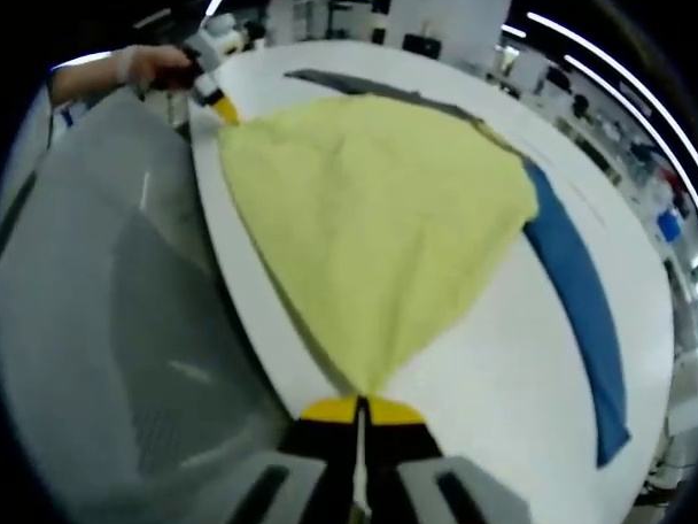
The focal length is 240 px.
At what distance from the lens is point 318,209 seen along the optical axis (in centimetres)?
18.9

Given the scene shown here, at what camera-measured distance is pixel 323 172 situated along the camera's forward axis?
21.6cm

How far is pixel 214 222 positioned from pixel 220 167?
8.9 cm

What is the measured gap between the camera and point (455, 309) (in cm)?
15.2

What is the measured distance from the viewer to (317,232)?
0.577ft

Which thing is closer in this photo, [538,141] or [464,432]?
[464,432]

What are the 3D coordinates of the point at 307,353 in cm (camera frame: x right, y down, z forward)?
(-2.5, 5.3, 13.2)

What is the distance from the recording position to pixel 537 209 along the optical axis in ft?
0.737

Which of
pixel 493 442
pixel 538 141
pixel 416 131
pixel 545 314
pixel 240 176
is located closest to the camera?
pixel 493 442

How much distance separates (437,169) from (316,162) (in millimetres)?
129

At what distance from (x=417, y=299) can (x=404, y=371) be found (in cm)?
4.8

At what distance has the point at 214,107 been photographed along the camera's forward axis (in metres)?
0.258

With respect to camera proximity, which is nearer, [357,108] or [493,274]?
[493,274]

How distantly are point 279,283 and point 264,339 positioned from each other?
3.9 centimetres

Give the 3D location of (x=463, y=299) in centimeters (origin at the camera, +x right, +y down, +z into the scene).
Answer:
(8.1, 2.5, 15.6)

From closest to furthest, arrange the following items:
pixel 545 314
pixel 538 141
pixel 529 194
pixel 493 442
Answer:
pixel 493 442, pixel 545 314, pixel 529 194, pixel 538 141

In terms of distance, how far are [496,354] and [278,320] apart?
0.150 m

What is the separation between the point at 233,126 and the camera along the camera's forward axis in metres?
0.280

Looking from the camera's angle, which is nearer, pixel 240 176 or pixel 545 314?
pixel 545 314

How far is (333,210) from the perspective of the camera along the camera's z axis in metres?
0.187

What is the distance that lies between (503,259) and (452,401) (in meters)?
0.130

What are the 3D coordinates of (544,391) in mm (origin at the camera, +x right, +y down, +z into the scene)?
(151, 96, 119)

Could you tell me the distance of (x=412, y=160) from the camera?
0.792 feet
